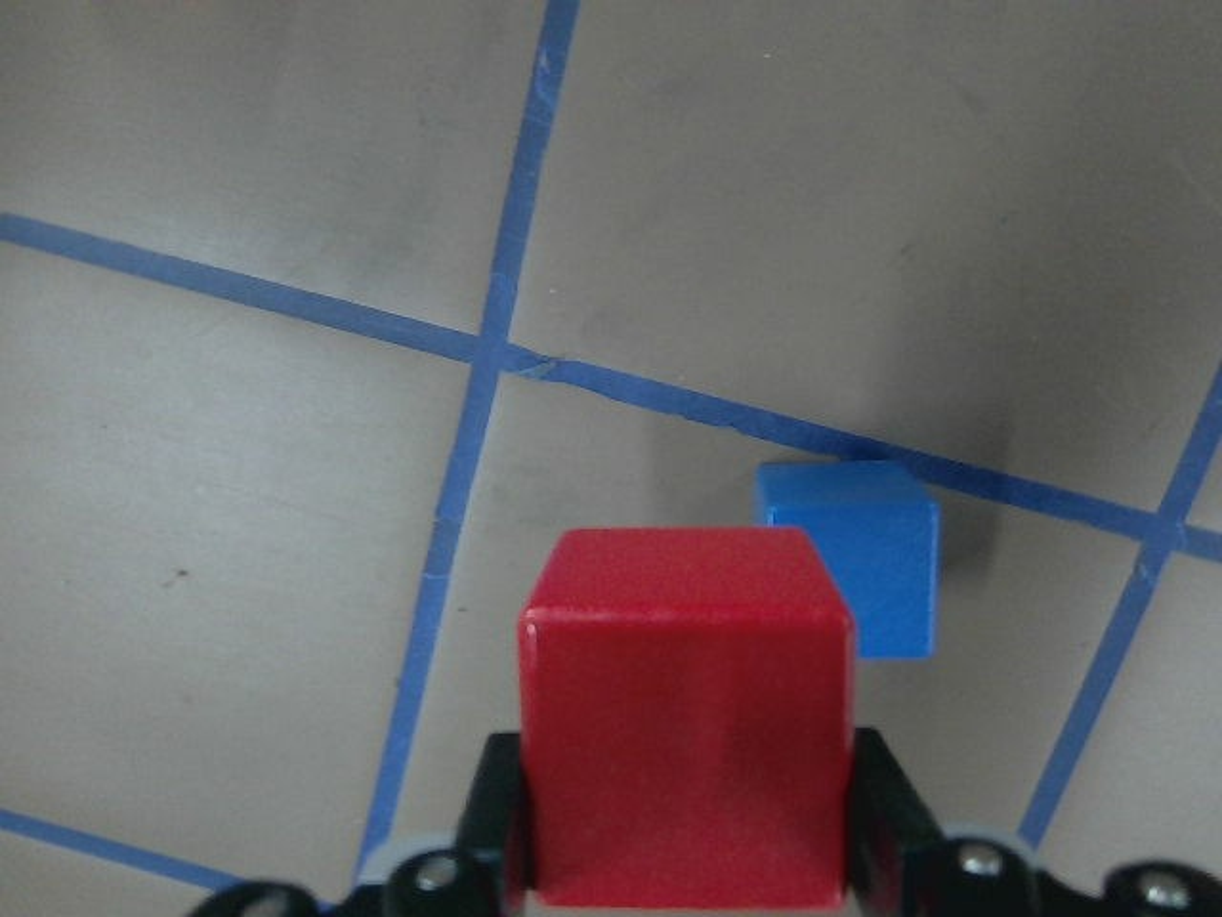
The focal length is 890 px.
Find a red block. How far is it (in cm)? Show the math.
Location: (690, 650)
Opposite edges: (524, 717), (850, 717)
Size in the image = 850 - 524 = 326 px
Real size ≈ 4.9 cm
Distance from the camera = focal length × real size / size in the image = 890 × 4.9 / 326 = 13.4 cm
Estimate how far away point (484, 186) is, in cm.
29.0
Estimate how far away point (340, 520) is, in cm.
32.1
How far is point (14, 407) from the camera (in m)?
0.320
